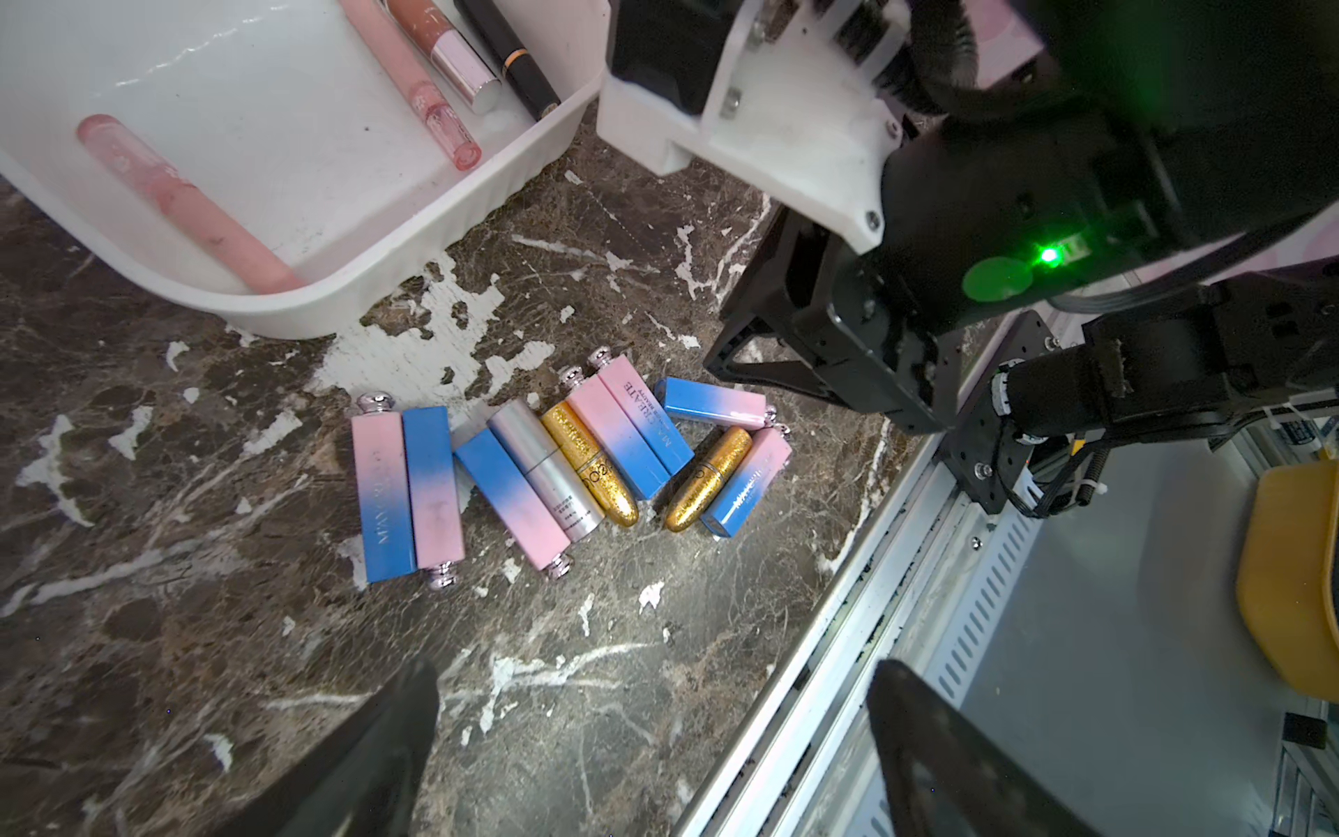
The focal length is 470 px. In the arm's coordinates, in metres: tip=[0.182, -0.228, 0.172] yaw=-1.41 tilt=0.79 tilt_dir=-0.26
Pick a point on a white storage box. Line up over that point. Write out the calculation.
White storage box: at (253, 88)
Where the gripper would land: (532, 595)
Error right in the picture ≈ -0.151 m
Error up in the picture ≈ 0.231 m
Picture right, in the arm's axes = (cos(yaw), sin(yaw)) = (cos(-1.41), sin(-1.41)) = (0.160, -0.987)
Picture up, in the arm's axes = (-sin(yaw), cos(yaw)) = (0.987, 0.160)
Move = error right * picture right + error up * picture up = -0.151 * (0.160, -0.987) + 0.231 * (0.987, 0.160) = (0.204, 0.186) m
New position = tip + move = (0.182, -0.228) + (0.204, 0.186) = (0.386, -0.042) m
Distance to move = sqrt(0.204^2 + 0.186^2) = 0.276 m
Already lined up (within 0.02 m)? 0.276 >= 0.02, so no
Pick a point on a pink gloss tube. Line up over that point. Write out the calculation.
Pink gloss tube: at (137, 164)
Where the gripper would land: (532, 595)
Error right in the picture ≈ -0.182 m
Error up in the picture ≈ 0.176 m
Picture right, in the arm's axes = (cos(yaw), sin(yaw)) = (cos(-1.41), sin(-1.41)) = (0.160, -0.987)
Picture up, in the arm's axes = (-sin(yaw), cos(yaw)) = (0.987, 0.160)
Move = error right * picture right + error up * picture up = -0.182 * (0.160, -0.987) + 0.176 * (0.987, 0.160) = (0.145, 0.208) m
New position = tip + move = (0.182, -0.228) + (0.145, 0.208) = (0.327, -0.020) m
Distance to move = sqrt(0.145^2 + 0.208^2) = 0.254 m
Already lined up (within 0.02 m)? 0.254 >= 0.02, so no
